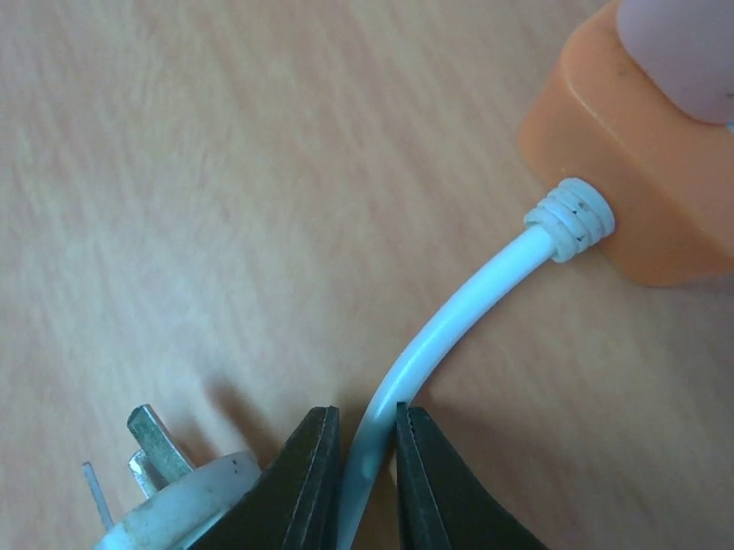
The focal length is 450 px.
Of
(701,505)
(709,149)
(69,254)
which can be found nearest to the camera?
(709,149)

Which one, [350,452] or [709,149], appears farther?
[350,452]

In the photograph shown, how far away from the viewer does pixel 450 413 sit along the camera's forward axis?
0.097 meters

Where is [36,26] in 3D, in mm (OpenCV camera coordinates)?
(-88, -66, 120)

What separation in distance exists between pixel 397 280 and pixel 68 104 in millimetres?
97

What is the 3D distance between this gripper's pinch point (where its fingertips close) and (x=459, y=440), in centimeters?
2.0

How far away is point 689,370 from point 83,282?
0.457ft

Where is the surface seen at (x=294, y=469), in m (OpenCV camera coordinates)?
(-0.010, 0.029, 0.065)

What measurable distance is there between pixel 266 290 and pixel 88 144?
61mm

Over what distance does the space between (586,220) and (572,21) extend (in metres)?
0.052

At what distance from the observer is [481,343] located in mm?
98

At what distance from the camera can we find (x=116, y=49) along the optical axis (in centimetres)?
11.7

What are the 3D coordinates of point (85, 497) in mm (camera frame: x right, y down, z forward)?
(-65, 53, 104)

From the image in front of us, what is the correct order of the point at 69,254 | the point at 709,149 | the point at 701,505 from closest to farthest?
the point at 709,149
the point at 701,505
the point at 69,254

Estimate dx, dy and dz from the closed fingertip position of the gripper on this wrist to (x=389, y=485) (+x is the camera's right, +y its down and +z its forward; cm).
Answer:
(0.5, 1.2, 0.2)

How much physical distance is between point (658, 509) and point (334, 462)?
2.64 inches

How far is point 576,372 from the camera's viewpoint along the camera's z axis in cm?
9.5

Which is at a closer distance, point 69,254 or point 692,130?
point 692,130

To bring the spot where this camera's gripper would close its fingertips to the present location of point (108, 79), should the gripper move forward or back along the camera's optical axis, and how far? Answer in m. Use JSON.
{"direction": "forward", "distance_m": 0.020}

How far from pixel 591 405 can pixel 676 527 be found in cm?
2.8

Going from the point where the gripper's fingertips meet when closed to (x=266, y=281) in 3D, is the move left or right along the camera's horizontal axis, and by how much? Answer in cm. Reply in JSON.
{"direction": "left", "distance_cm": 2.3}

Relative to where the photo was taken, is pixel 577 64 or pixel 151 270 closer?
pixel 577 64

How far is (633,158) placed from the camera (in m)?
0.071

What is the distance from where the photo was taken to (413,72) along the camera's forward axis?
107 mm

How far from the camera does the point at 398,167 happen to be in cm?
10.5

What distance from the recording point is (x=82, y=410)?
0.350 ft

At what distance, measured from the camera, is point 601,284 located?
0.317 feet
